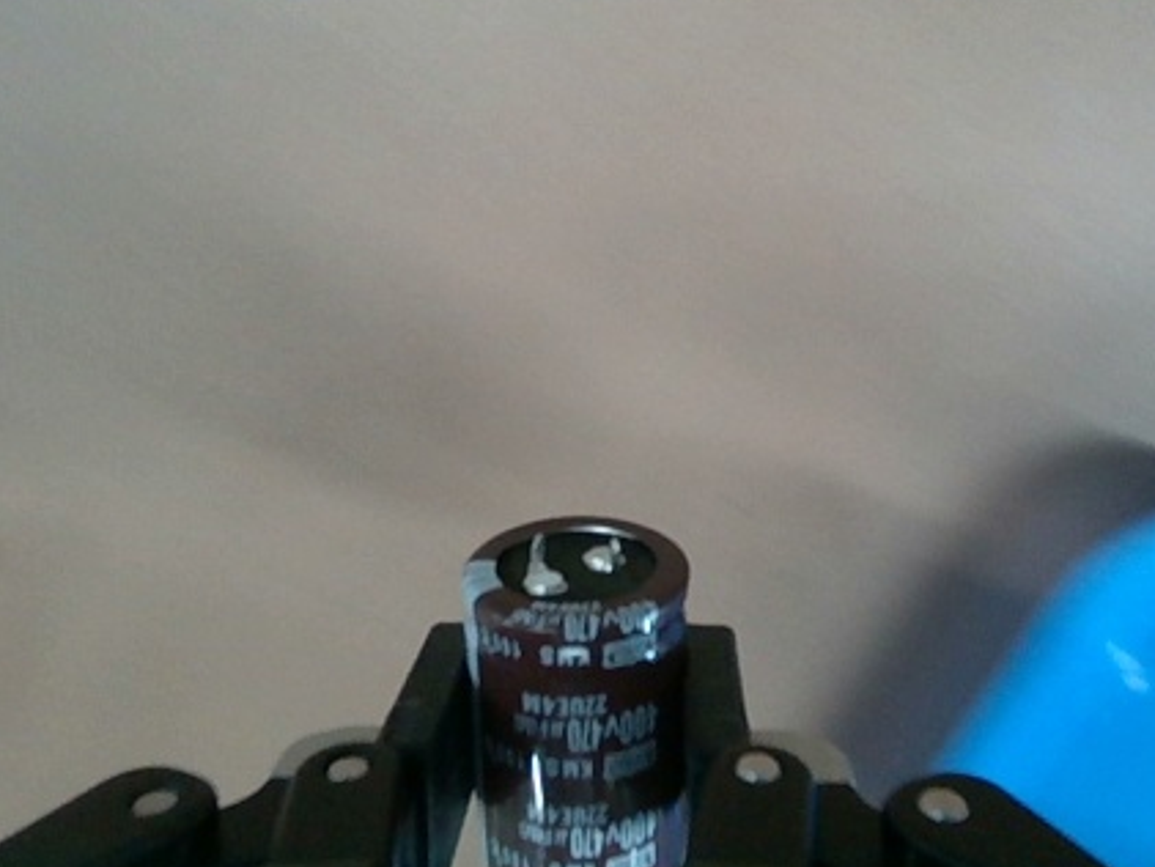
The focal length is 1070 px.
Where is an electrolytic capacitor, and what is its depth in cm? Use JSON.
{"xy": [572, 709], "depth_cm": 12.9}
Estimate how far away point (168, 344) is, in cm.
24.7
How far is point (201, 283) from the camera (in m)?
0.24
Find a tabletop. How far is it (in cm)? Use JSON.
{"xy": [582, 67], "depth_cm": 22.8}
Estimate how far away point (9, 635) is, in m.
0.27
